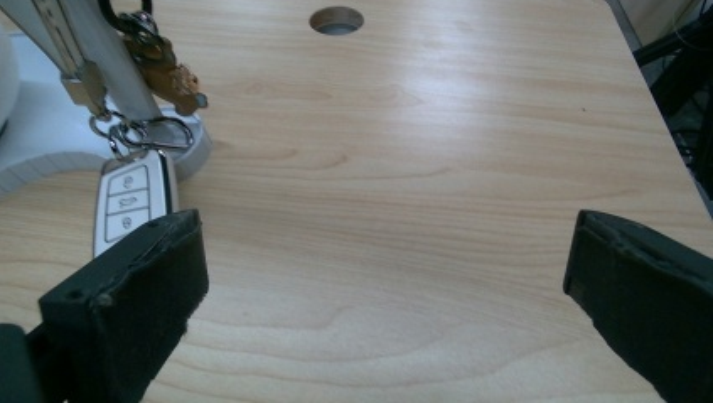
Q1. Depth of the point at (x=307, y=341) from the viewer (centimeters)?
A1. 17.0

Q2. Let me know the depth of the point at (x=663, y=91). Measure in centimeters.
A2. 111.3

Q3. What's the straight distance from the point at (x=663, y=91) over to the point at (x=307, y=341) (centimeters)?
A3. 140.4

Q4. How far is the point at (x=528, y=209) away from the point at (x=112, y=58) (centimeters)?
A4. 23.3

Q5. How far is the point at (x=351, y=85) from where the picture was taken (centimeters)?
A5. 27.6

